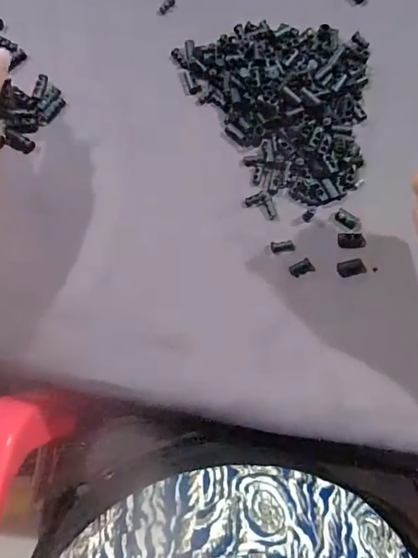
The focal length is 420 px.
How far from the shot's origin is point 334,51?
1.182ft

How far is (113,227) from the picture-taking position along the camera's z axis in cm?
34.1

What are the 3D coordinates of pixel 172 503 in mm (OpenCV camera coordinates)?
(-25, 157, 296)

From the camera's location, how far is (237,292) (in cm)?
32.3

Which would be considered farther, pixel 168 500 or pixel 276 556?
pixel 168 500

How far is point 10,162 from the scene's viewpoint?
1.180 ft

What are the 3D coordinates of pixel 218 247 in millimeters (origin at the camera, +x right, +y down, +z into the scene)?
(7, -25, 332)

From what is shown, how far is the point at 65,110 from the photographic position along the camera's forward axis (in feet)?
1.214

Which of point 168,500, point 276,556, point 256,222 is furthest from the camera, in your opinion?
point 256,222

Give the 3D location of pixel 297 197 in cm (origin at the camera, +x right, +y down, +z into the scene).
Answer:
(7.2, -6.6, 34.4)

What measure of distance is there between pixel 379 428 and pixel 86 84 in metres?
0.374

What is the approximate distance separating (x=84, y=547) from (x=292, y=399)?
0.180m

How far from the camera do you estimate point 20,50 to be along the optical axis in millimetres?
384

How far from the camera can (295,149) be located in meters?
0.345

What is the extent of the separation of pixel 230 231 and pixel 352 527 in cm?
23.1

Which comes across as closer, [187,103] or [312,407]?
[312,407]

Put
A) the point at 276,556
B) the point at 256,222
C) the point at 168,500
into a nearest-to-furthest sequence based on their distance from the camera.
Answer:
the point at 276,556
the point at 168,500
the point at 256,222

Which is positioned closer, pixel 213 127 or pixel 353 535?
pixel 353 535

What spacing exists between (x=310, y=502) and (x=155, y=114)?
1.089ft

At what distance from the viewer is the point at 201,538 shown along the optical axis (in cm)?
27.1

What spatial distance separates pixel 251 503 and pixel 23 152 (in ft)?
1.088

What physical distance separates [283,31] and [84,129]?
0.645 ft

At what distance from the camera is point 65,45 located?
1.278ft
